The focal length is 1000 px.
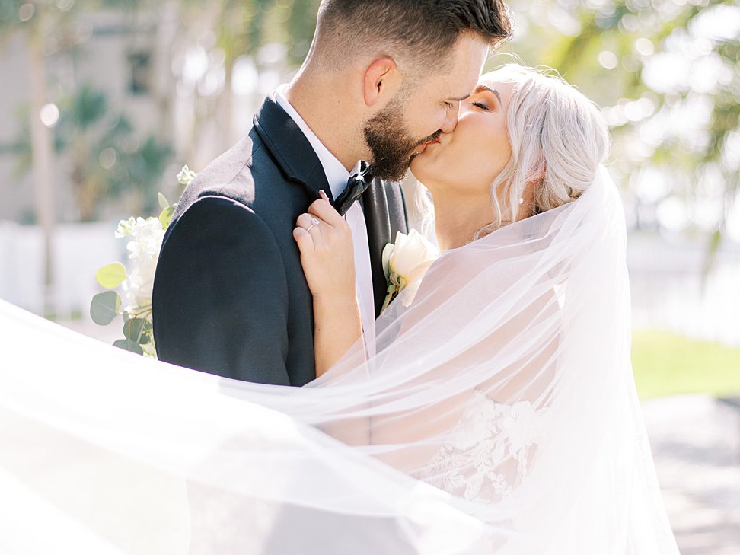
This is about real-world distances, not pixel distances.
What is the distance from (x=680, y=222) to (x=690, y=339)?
23.6ft

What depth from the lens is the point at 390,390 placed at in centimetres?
234

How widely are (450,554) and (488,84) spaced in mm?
1410

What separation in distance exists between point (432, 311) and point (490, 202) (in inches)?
21.7

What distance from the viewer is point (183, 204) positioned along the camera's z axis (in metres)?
2.28

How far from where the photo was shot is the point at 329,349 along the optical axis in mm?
2363

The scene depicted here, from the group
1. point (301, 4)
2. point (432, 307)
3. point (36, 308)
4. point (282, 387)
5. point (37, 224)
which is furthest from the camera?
point (37, 224)

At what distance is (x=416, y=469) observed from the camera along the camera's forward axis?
242 cm

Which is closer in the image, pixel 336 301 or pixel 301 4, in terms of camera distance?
pixel 336 301

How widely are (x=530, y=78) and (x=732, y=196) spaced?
8.20 m

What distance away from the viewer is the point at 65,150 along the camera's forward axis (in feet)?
109

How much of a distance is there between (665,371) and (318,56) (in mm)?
15093

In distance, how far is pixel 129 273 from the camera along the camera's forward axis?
290cm

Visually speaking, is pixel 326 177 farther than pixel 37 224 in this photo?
No

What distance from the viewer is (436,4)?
2.38 meters

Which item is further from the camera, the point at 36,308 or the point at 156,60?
the point at 156,60

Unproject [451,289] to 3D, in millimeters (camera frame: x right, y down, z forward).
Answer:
(218, 32, 2640)

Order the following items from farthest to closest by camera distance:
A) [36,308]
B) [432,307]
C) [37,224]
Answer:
[37,224], [36,308], [432,307]

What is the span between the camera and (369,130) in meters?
2.49

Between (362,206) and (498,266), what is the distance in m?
0.47

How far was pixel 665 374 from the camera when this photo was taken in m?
16.1

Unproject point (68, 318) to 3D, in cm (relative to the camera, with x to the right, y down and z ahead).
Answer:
(-761, 103, 2580)

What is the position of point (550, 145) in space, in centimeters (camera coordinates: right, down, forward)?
(53, -39, 289)
